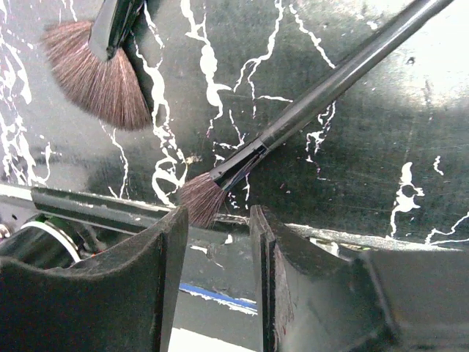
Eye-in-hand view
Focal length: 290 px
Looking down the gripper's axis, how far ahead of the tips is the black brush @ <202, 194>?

Something like 2.0 centimeters.

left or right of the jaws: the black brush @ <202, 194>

Left, no doubt.

